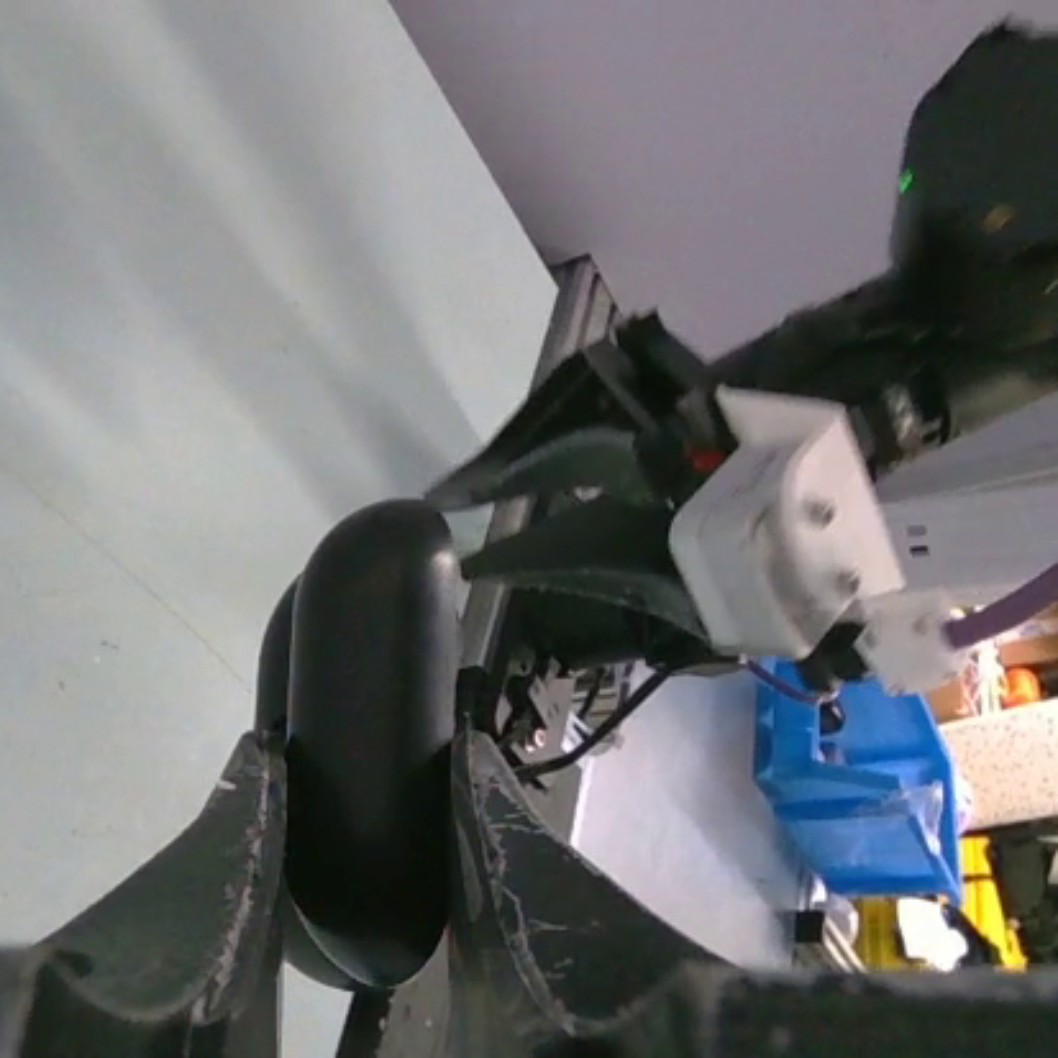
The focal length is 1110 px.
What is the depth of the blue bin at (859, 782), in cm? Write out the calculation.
True size ~ 14.7 cm
Opposite edges: (762, 791), (956, 791)
Size in the image = 956 - 762 = 194 px
Depth = focal length * true size / size in the image = 1110 * 14.7 / 194 = 84.1 cm
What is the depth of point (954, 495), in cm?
53.3
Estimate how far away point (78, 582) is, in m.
0.40
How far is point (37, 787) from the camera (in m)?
0.37
